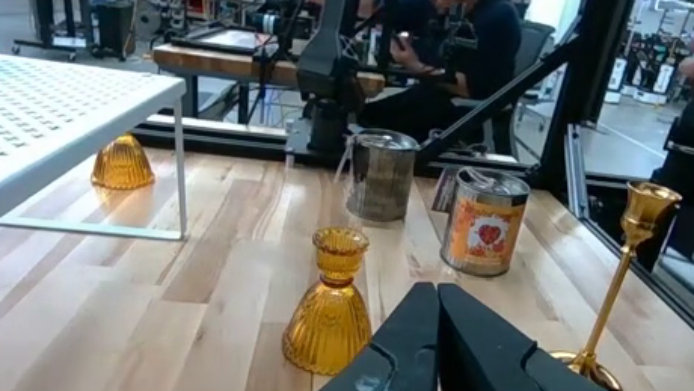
Q1. How far apart are the fingertips and the orange label? Report lengths in inches.
A1. 15.3

Q2. How far left or right of the fingertips is the gold candle stick holder at (652, 198)? Report lengths in inches. Use signs: + is right.
A2. 5.9

Q3. Is the gripper going to be short of the gold candle stick holder at (652, 198) even after moving 4 inches in the direction it points?
A3. Yes

